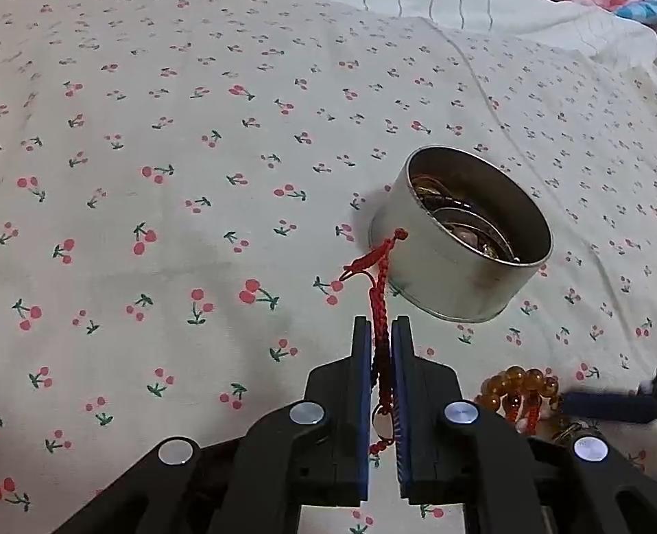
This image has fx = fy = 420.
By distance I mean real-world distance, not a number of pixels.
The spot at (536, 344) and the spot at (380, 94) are 24.5 cm apart.
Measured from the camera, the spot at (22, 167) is 18.7 cm away.
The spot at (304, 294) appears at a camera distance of 20.2 cm.
